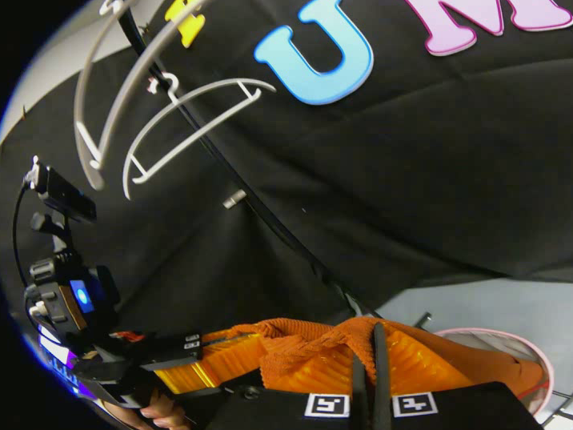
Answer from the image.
checking depth order, pixel (166, 193) or pixel (313, 56) nearer the camera?
=> Pixel (313, 56).
Seen from the camera, which is farther off, pixel (453, 374) or pixel (244, 34)?
=> Pixel (244, 34).
Depth estimate for pixel (450, 282), please.
=> 86.8 centimeters.
camera to pixel (478, 190) distance pls
=> 50.1 centimeters.
Length of the straight line joining pixel (522, 319) and pixel (478, 190)?
=> 60.6 centimeters.
